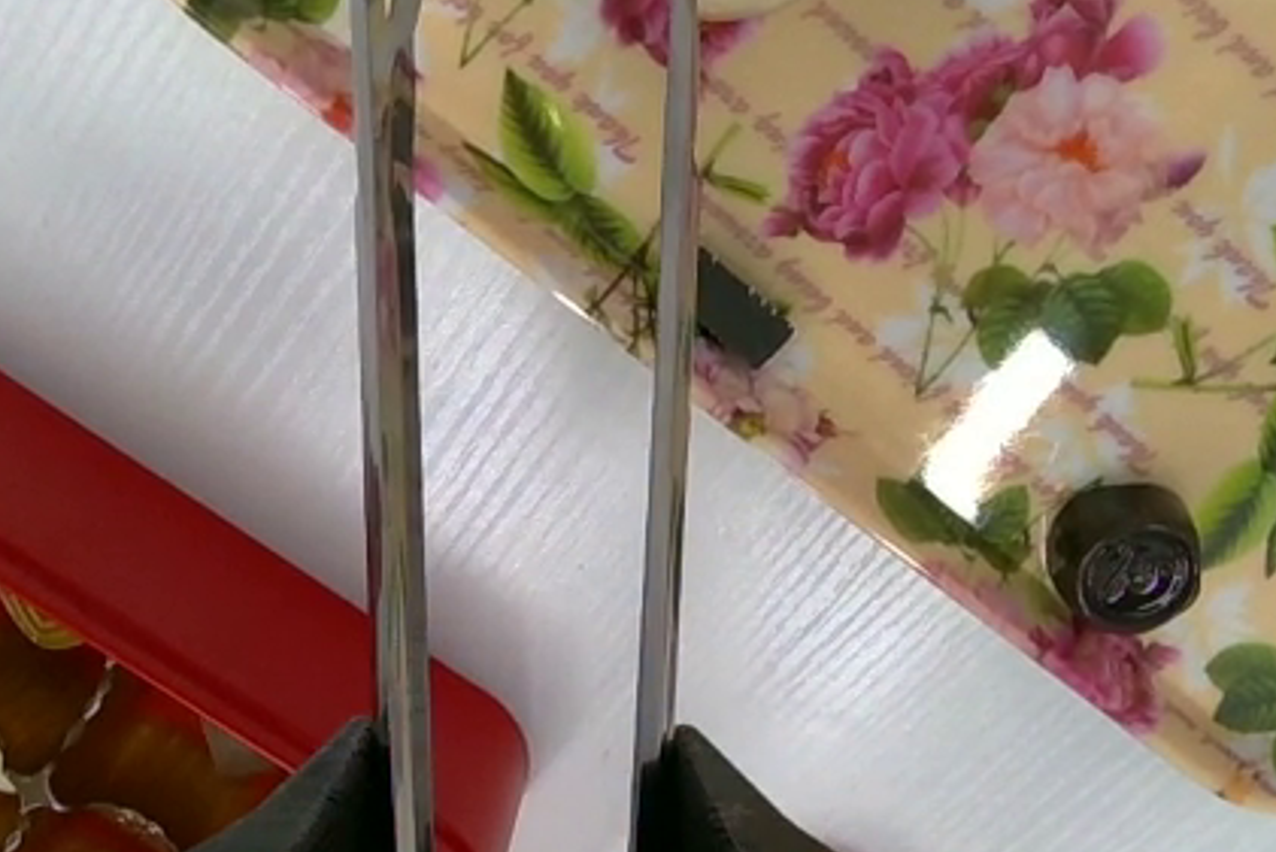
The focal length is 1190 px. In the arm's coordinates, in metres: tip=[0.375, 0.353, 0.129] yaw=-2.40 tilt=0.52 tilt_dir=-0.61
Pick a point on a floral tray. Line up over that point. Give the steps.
Floral tray: pixel (1116, 183)
Spot straight below the gripper: (595, 499)
Gap right in the picture ≈ 0.092 m
Gap up in the picture ≈ 0.065 m
Picture right, in the arm's axes = (cos(yaw), sin(yaw)) = (cos(-2.40), sin(-2.40)) = (-0.737, -0.675)
Picture up, in the arm's axes = (-sin(yaw), cos(yaw)) = (0.675, -0.737)
Move = gap right × picture right + gap up × picture up = 0.092 × (-0.737, -0.675) + 0.065 × (0.675, -0.737) = (-0.024, -0.110) m
Goal = tip + move = (0.375, 0.353) + (-0.024, -0.110) = (0.351, 0.243) m
Length of the move = √((-0.024)² + (-0.110)²) = 0.113 m
Lined up before moving (within 0.02 m)? 0.113 ≥ 0.02, so no
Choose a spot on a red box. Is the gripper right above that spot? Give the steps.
Red box: pixel (37, 523)
Spot straight below the gripper: (595, 499)
Gap right in the picture ≈ -0.101 m
Gap up in the picture ≈ 0.003 m
Picture right, in the arm's axes = (cos(yaw), sin(yaw)) = (cos(-2.40), sin(-2.40)) = (-0.737, -0.675)
Picture up, in the arm's axes = (-sin(yaw), cos(yaw)) = (0.675, -0.737)
Move = gap right × picture right + gap up × picture up = -0.101 × (-0.737, -0.675) + 0.003 × (0.675, -0.737) = (0.076, 0.066) m
Goal = tip + move = (0.375, 0.353) + (0.076, 0.066) = (0.451, 0.419) m
Length of the move = √(0.076² + 0.066²) = 0.101 m
Lined up (within 0.02 m)? 0.101 ≥ 0.02, so no
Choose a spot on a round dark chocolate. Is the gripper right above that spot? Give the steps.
Round dark chocolate: pixel (1122, 547)
Spot straight below the gripper: (595, 499)
Gap right in the picture ≈ 0.102 m
Gap up in the picture ≈ 0.000 m
Picture right, in the arm's axes = (cos(yaw), sin(yaw)) = (cos(-2.40), sin(-2.40)) = (-0.737, -0.675)
Picture up, in the arm's axes = (-sin(yaw), cos(yaw)) = (0.675, -0.737)
Move = gap right × picture right + gap up × picture up = 0.102 × (-0.737, -0.675) + 0.000 × (0.675, -0.737) = (-0.075, -0.069) m
Goal = tip + move = (0.375, 0.353) + (-0.075, -0.069) = (0.300, 0.284) m
Length of the move = √((-0.075)² + (-0.069)²) = 0.102 m
Lined up (within 0.02 m)? 0.102 ≥ 0.02, so no
